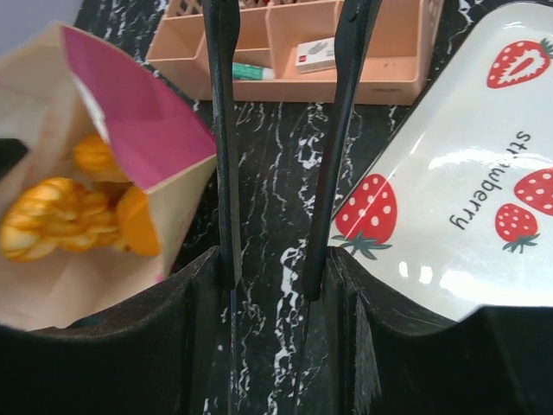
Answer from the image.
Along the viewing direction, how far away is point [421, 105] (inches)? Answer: approx. 14.7 in
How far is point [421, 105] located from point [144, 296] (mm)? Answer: approx. 355 mm
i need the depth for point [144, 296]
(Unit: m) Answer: approx. 0.094 m
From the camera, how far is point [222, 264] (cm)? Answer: approx. 14.0 cm
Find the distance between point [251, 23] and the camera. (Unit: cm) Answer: approx. 43.1 cm
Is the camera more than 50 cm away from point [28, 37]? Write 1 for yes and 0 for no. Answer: 1
